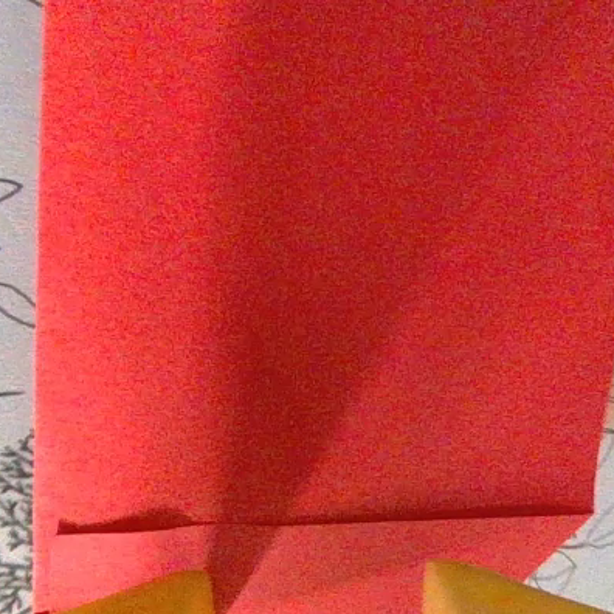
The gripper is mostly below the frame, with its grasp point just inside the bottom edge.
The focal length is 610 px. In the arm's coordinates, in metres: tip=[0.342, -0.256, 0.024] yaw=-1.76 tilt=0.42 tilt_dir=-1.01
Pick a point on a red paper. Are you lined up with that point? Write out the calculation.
Red paper: at (334, 279)
Going straight down, the gripper lands at: (310, 580)
Error right in the image ~ 0.003 m
Error up in the image ~ 0.047 m
Image right, in the arm's axes = (cos(yaw), sin(yaw)) = (cos(-1.76), sin(-1.76)) = (-0.188, -0.982)
Image up, in the arm's axes = (-sin(yaw), cos(yaw)) = (0.982, -0.188)
Move = error right * image right + error up * image up = 0.003 * (-0.188, -0.982) + 0.047 * (0.982, -0.188) = (0.046, -0.012) m
New position = tip + move = (0.342, -0.256) + (0.046, -0.012) = (0.388, -0.268) m
Distance to move = sqrt(0.046**2 + (-0.012)**2) = 0.048 m
Lined up (within 0.02 m)? 0.048 >= 0.02, so no
